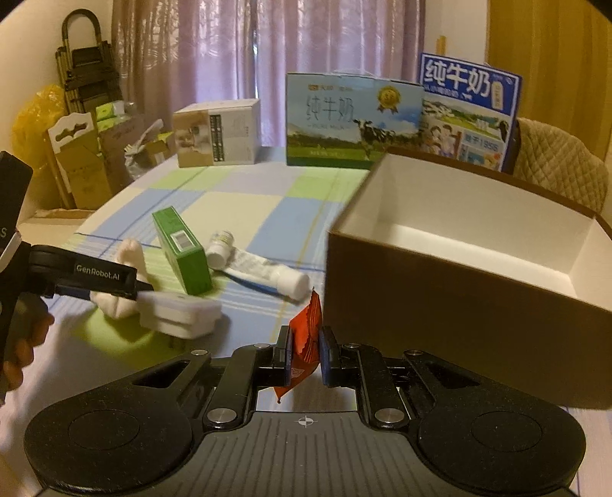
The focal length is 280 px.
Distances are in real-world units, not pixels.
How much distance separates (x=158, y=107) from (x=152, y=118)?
0.09 m

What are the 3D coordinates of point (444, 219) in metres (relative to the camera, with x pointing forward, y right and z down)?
(0.368, 0.196, -0.065)

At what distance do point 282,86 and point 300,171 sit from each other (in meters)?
1.07

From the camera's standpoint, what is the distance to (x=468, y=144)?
1.631 feet

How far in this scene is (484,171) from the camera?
30.8cm

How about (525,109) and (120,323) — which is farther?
(525,109)

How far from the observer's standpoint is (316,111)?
510 mm

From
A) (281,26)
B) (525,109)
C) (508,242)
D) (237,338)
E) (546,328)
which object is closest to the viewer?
(546,328)

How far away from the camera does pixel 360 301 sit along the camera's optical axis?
18.9 cm

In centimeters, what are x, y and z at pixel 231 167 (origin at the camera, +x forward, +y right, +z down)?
(58.7, -16.1, -21.3)

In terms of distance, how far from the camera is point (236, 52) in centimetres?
119.3

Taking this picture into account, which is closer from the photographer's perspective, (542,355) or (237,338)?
(542,355)

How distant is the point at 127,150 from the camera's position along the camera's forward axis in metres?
0.97

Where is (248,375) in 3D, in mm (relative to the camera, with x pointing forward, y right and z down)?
(75, -16, 31)

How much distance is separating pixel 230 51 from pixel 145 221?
1342 mm

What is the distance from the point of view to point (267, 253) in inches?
13.85

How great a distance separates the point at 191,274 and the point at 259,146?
18.34 inches

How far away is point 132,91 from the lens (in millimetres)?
1382

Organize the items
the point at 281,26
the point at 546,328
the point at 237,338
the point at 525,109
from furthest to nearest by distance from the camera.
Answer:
the point at 281,26
the point at 525,109
the point at 237,338
the point at 546,328

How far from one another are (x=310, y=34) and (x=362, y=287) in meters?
1.50

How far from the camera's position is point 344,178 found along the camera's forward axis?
1.776 feet

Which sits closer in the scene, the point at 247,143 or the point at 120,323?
the point at 120,323

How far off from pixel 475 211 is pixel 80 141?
1407 mm
